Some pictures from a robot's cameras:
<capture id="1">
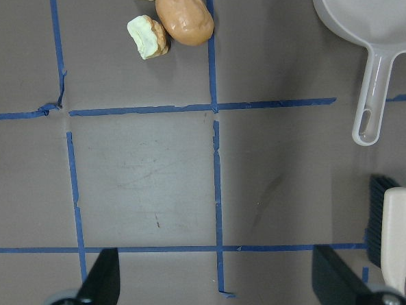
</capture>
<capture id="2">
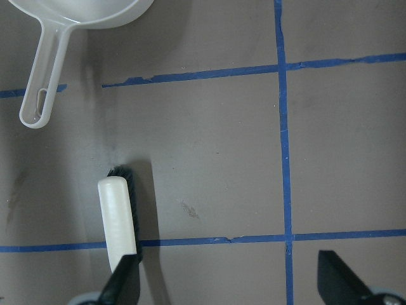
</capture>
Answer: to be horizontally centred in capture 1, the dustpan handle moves left.
